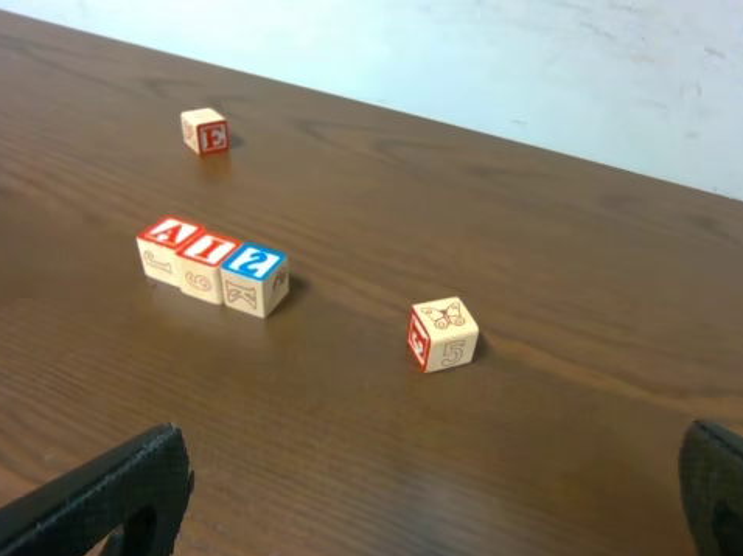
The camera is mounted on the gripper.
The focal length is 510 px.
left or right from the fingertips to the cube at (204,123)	left
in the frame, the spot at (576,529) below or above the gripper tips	below
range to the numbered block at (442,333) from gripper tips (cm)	18
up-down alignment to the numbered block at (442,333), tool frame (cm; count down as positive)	7
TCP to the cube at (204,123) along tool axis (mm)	385
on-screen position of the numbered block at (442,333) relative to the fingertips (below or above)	above
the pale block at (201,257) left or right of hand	left
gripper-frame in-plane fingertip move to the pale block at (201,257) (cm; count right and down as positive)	[-13, 4]
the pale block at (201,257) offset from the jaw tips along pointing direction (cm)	20
